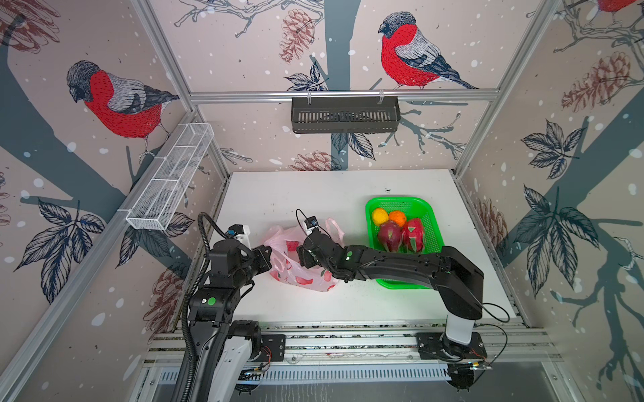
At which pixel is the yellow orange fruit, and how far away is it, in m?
(380, 216), 0.990 m
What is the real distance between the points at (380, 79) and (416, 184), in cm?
54.1
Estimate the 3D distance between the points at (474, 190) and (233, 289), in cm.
111.3
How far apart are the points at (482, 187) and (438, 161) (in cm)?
23.4
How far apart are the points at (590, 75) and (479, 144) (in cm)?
51.3
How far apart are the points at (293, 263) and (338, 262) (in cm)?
18.0
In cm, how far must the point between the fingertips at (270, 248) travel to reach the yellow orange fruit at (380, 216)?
46.2
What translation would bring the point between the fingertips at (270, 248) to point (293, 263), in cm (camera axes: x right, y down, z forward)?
7.2, 4.6, 0.0
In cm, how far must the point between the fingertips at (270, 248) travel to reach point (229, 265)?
22.0
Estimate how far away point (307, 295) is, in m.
0.86
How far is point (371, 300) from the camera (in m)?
0.84
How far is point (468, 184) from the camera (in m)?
1.24
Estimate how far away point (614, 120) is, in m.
0.57
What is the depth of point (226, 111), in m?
1.03
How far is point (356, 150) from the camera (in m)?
1.22
